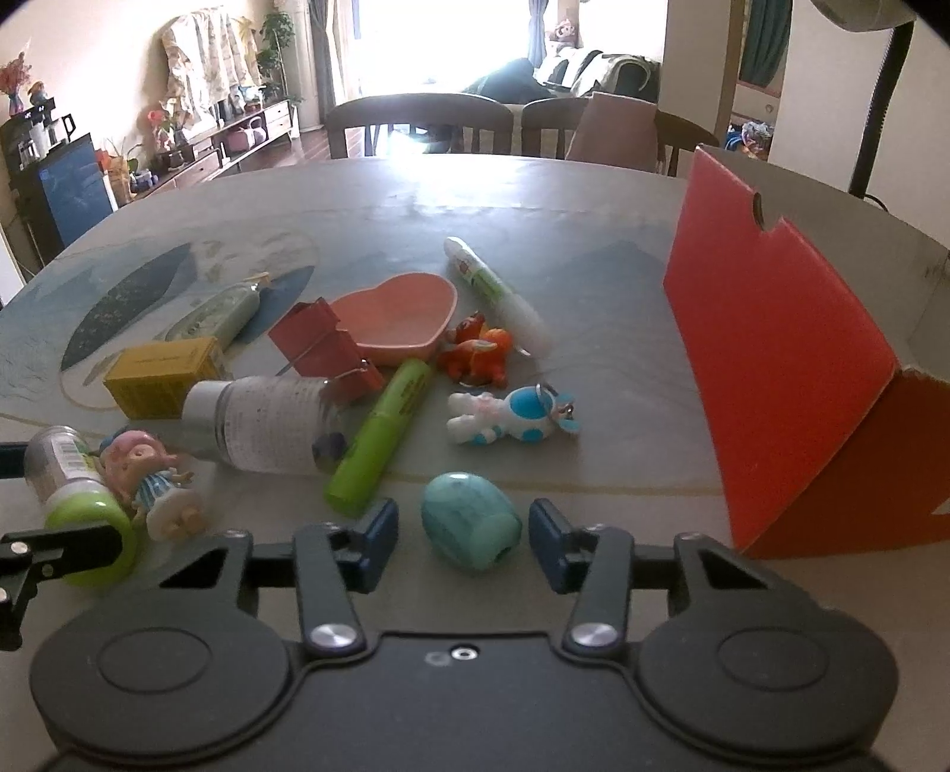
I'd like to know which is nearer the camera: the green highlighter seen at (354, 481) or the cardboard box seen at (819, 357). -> the cardboard box
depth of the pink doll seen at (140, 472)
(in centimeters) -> around 14.9 centimeters
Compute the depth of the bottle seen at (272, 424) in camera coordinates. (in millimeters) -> around 153 millimeters
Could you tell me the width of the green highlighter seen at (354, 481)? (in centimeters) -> around 1.7 centimeters
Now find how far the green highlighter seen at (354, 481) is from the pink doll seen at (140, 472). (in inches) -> around 3.8 inches
